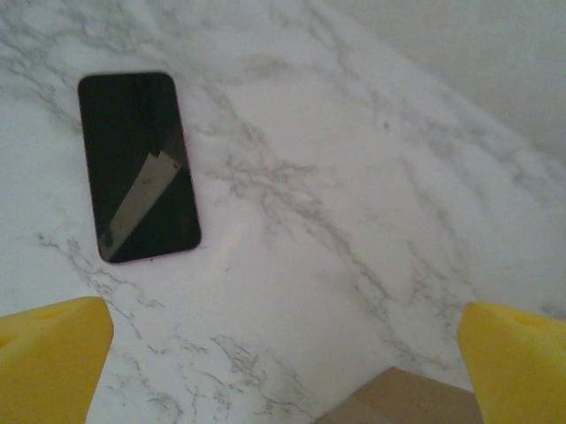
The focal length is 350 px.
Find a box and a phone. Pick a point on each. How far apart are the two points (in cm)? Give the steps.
Box: pixel (400, 397), depth: about 22.6 cm
Phone: pixel (142, 193), depth: about 25.3 cm
Offset in the image plane: about 22.5 cm
Depth offset = 25.3 - 22.6 = 2.7 cm
Straight-line distance = sqrt(offset in the image plane^2 + depth offset^2) = sqrt(22.5^2 + 2.7^2) = 22.7 cm
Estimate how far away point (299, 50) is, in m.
0.331
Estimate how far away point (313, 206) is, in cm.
29.5
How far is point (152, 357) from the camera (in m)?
0.237
